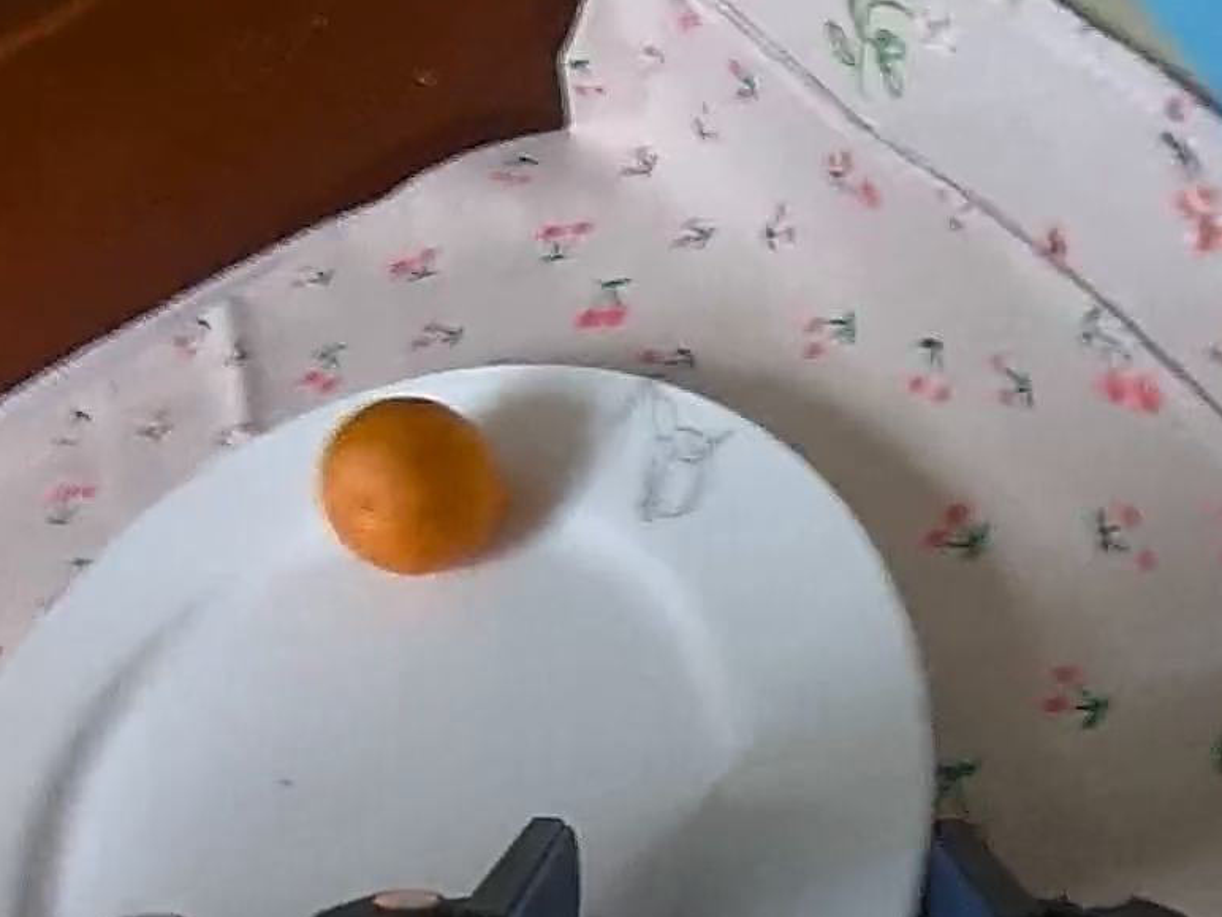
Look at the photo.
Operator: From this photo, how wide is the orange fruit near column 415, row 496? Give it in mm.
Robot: around 34 millimetres
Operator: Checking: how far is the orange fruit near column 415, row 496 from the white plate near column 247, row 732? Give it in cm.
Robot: around 5.8 centimetres
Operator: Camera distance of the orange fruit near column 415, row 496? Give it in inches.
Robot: around 8.5 inches
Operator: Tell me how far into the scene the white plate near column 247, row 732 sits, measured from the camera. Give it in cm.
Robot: around 21.5 centimetres
